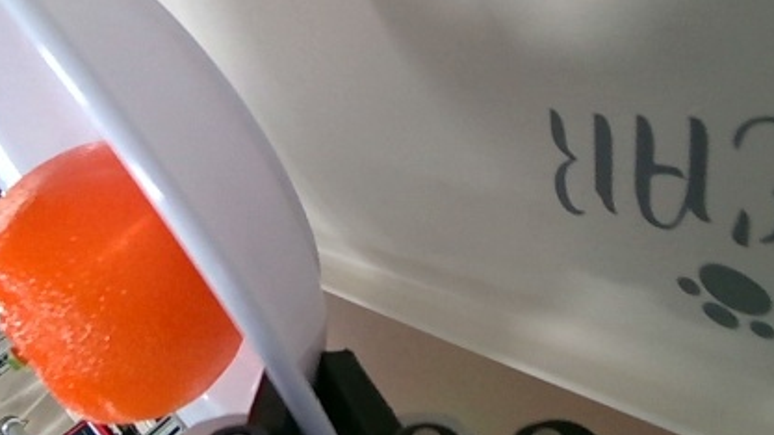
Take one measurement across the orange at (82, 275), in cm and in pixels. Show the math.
Physical size ≈ 6.9 cm
Edges: (16, 184), (178, 408)
Size in the image = √((178 - 16)² + (408 - 184)²) = 276 px
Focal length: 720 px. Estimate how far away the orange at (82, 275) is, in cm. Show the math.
Distance from the camera = focal length · physical size / size in the image = 720 · 6.9 / 276 = 18.0 cm
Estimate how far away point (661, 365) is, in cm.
18.2
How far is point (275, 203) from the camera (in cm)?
14.2
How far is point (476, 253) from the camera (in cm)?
22.0
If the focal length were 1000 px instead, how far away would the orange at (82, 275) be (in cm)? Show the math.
Distance from the camera = focal length · physical size / size in the image = 1000 · 6.9 / 276 = 25.0 cm
